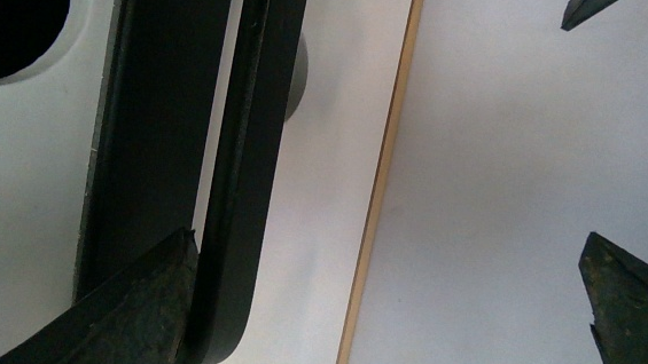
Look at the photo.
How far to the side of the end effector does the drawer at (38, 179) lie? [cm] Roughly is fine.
Left by 7 centimeters
